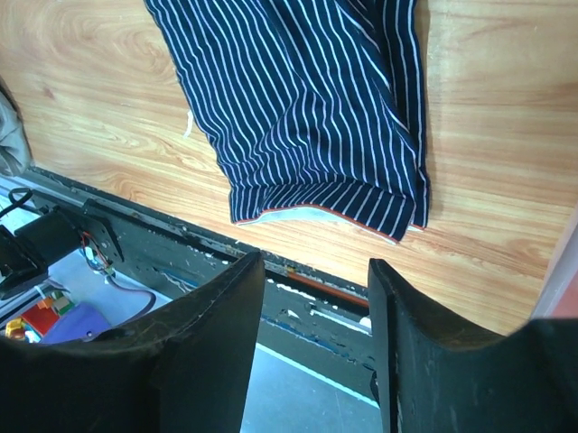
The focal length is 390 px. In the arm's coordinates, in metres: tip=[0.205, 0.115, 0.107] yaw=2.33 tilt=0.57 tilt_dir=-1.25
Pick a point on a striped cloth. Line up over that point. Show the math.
Striped cloth: pixel (301, 77)
Going straight down, the gripper lands at: (398, 165)
Offset right in the picture ≈ -0.065 m
Offset up in the picture ≈ 0.035 m
Picture right, in the arm's axes = (cos(yaw), sin(yaw)) = (cos(2.33), sin(2.33)) = (-0.688, 0.725)
Picture up, in the arm's axes = (-sin(yaw), cos(yaw)) = (-0.725, -0.688)
Move = offset right × picture right + offset up × picture up = -0.065 × (-0.688, 0.725) + 0.035 × (-0.725, -0.688) = (0.019, -0.071) m
Goal = tip + move = (0.205, 0.115) + (0.019, -0.071) = (0.224, 0.044) m
Length of the move = √(0.019² + (-0.071)²) = 0.073 m
Lined up to begin with (within 0.02 m)? 0.073 ≥ 0.02, so no
